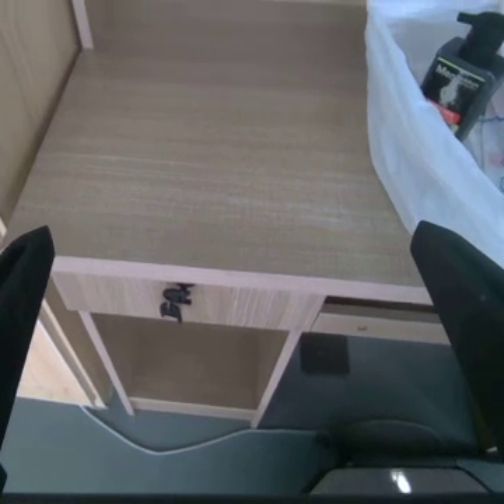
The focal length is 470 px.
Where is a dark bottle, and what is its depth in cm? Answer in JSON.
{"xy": [465, 76], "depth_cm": 44.8}
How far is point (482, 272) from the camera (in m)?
0.105
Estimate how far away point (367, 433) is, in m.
1.051
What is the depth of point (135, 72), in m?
0.592
